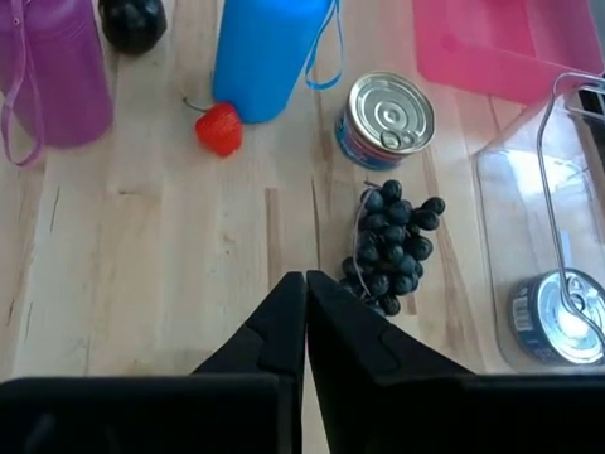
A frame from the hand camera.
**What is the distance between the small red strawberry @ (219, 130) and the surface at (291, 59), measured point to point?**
roughly 8.1 cm

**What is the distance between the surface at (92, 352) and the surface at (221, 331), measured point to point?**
roughly 9.2 cm

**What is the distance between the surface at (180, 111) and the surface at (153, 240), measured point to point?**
roughly 12.2 cm

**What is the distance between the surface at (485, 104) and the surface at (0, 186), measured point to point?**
roughly 48.5 cm

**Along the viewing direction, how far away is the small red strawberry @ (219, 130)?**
roughly 33.3 cm

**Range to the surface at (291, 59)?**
roughly 30.1 cm

